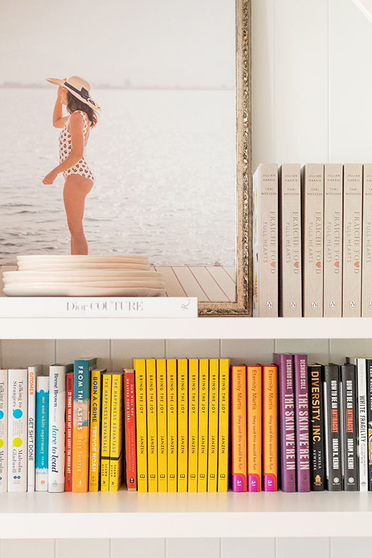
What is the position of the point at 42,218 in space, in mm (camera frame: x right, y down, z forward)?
(-311, -132, 1329)

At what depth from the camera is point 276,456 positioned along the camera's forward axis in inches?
45.6

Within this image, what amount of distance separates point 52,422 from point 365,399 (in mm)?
612

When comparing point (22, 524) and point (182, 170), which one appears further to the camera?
point (182, 170)

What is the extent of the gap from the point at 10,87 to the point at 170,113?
1.16 feet

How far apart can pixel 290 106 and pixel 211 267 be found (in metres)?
0.40

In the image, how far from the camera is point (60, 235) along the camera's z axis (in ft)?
4.36

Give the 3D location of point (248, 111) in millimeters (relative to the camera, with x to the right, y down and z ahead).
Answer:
(136, -364, 1320)

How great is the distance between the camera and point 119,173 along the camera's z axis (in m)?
1.33

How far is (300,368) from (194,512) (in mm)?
332

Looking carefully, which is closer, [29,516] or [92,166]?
[29,516]

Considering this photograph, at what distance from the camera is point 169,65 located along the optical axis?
52.5 inches

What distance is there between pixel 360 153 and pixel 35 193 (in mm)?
719

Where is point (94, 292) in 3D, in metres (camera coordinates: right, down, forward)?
(-0.16, 0.02, 1.05)

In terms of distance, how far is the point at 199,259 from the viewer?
51.9 inches

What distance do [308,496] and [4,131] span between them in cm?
98

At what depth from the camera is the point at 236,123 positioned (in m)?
1.32

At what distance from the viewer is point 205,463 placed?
3.82 feet

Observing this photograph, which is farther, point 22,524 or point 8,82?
point 8,82

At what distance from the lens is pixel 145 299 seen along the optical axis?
1036 millimetres

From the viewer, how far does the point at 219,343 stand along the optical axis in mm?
1332
